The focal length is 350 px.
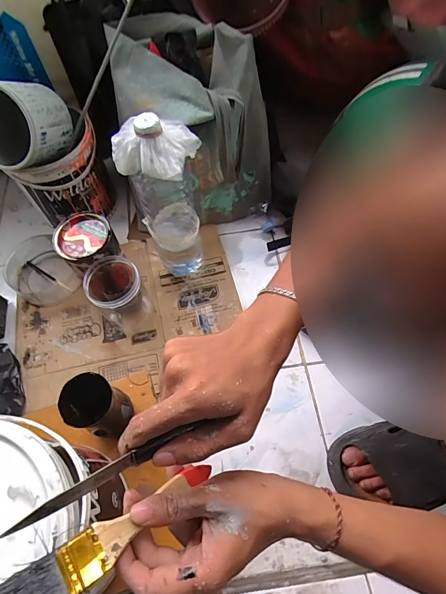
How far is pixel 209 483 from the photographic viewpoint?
10.20 inches

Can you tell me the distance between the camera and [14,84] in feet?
1.781

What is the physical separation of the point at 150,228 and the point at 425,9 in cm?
52.2

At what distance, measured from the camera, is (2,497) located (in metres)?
0.250

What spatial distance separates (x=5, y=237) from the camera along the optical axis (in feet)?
2.623

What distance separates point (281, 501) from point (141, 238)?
603 mm

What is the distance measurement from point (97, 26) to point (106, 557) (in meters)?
0.690

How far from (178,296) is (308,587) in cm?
47.9

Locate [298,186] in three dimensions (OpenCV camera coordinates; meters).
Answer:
(0.147, -0.218, 0.701)

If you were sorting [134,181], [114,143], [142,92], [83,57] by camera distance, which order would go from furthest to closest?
[83,57], [142,92], [134,181], [114,143]

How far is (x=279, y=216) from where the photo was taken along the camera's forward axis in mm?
704

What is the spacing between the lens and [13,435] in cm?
27.3

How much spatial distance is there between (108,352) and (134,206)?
1.066 ft

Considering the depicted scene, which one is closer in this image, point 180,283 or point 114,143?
point 114,143

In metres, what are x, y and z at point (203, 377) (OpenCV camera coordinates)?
(-0.014, 0.055, 0.236)

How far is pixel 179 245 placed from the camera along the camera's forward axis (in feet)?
1.944

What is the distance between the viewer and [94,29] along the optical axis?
0.553m

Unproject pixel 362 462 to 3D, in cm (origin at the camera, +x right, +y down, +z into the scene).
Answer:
(20.0, 23.9, 51.0)

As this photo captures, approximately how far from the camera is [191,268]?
2.276ft

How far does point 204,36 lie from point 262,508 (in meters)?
0.652

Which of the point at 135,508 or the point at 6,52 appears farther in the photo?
the point at 6,52

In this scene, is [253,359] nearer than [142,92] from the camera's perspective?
Yes

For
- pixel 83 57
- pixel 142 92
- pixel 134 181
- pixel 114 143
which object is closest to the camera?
pixel 114 143
